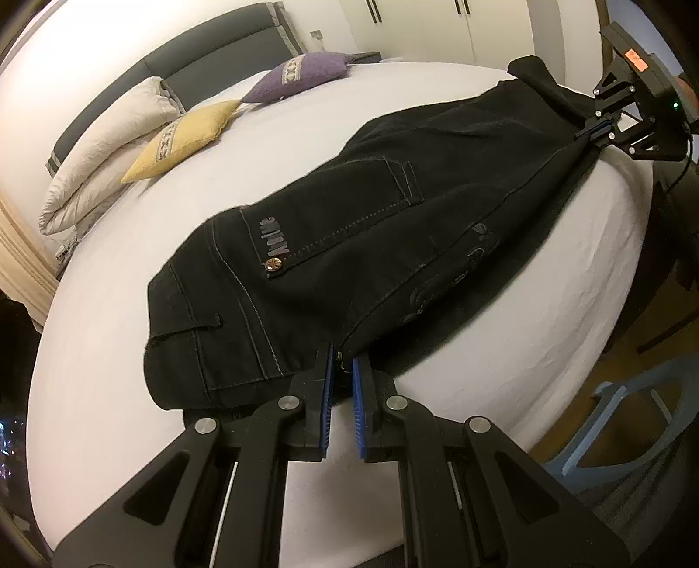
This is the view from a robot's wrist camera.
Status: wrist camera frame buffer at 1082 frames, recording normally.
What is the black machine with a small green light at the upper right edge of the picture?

A robotic gripper

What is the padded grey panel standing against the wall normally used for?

It is a headboard, used to support and cushion a person's back when sitting up.

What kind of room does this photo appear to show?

It appears to show a bedroom.

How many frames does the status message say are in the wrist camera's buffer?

The wrist camera's buffer is at 1082 frames.

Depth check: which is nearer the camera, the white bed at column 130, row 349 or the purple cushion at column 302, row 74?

the white bed

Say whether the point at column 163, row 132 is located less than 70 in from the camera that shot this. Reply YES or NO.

YES

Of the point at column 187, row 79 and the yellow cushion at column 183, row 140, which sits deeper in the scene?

the point at column 187, row 79

